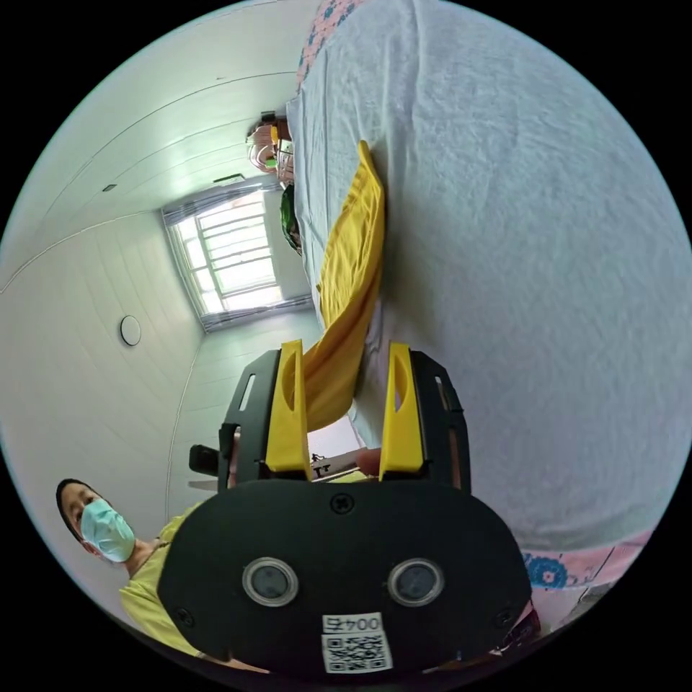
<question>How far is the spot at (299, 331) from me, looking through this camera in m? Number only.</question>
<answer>3.79</answer>
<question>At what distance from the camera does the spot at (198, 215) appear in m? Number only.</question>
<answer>2.38</answer>
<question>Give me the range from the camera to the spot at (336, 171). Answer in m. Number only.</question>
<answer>0.33</answer>
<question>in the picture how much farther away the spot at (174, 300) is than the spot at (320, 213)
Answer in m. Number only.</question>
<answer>2.16</answer>
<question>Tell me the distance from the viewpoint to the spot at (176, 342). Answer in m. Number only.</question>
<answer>2.70</answer>
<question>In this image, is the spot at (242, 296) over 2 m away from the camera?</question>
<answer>Yes.</answer>
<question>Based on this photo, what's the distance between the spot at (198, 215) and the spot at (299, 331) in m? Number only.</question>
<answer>2.87</answer>
